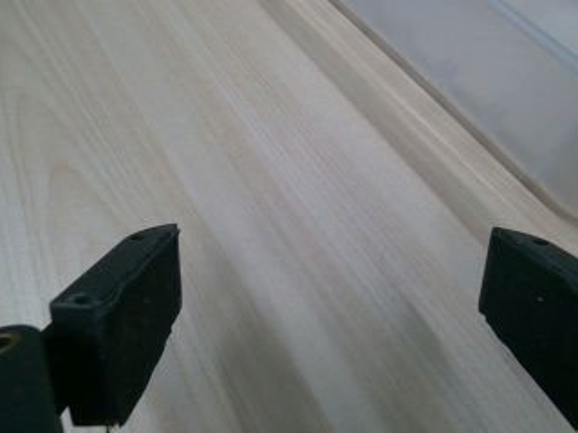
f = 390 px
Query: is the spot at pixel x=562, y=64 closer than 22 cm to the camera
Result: yes
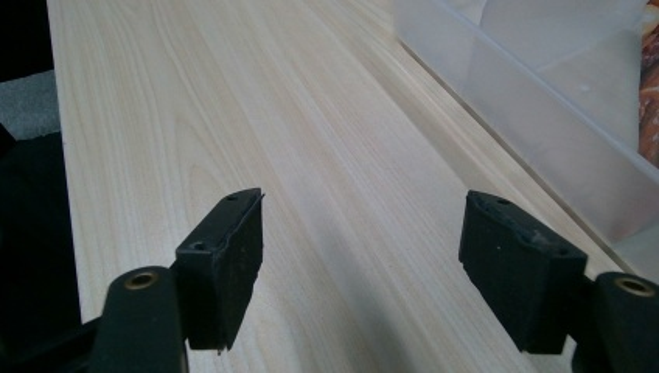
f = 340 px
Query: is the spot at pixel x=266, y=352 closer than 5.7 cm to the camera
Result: no
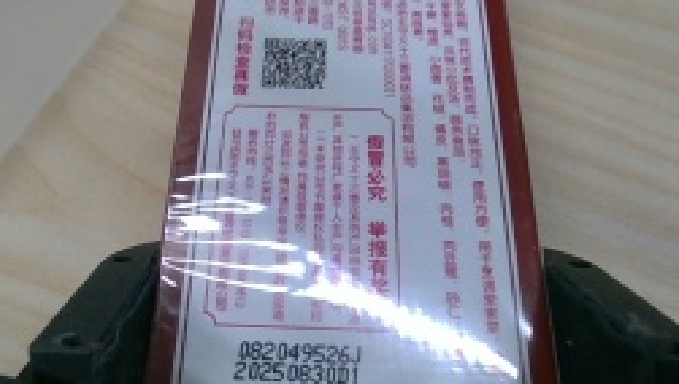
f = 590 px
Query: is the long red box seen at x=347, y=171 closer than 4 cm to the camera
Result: no
